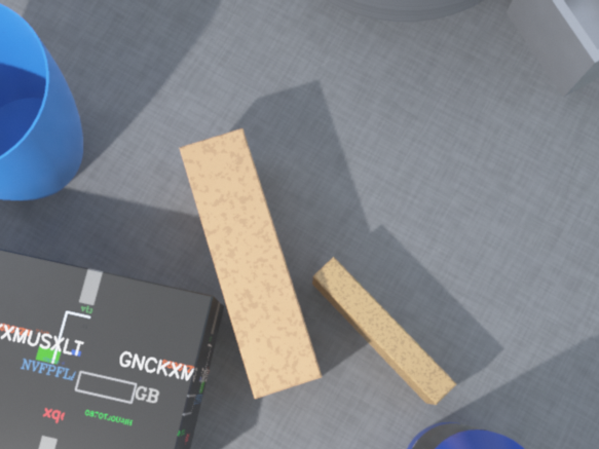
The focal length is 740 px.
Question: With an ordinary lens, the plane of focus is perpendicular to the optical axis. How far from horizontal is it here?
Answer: 12 degrees

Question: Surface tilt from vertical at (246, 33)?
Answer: 90 degrees

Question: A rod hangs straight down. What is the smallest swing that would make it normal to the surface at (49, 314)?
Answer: 0 degrees

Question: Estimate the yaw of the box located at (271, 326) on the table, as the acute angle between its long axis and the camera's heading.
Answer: 16 degrees

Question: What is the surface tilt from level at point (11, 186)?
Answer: 85 degrees

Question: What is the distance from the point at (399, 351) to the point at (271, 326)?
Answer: 2.7 inches

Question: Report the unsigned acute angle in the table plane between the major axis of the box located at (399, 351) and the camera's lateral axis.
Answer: 47 degrees

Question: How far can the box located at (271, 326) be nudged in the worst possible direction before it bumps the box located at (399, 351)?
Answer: 0.5 inches

